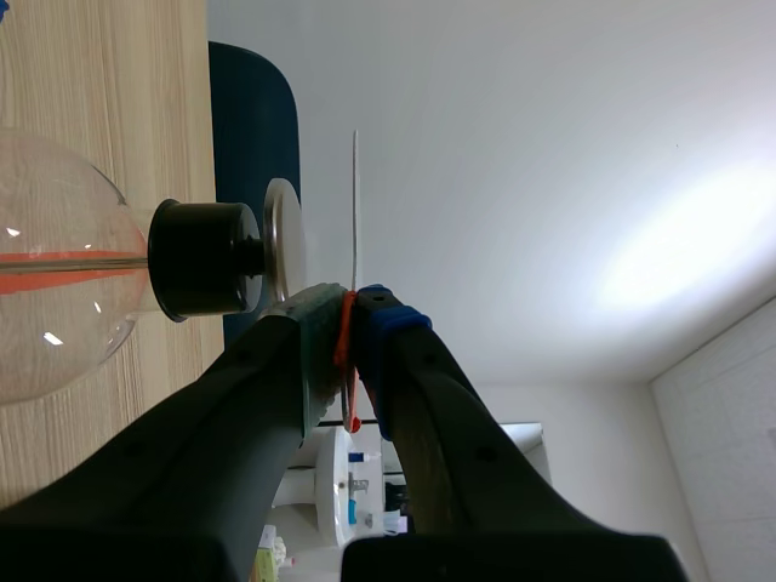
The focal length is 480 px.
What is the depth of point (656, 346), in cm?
227.1
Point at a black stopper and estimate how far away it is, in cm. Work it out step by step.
Position in the image: (206, 249)
Edges: (148, 260), (263, 260)
Apparent size = 263 − 148 = 115 px
Real size ≈ 3.5 cm
Distance = focal length × real size ÷ apparent size = 480 × 3.5 ÷ 115 = 14.6 cm
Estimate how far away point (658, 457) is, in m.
2.50
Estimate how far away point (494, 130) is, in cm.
119.5
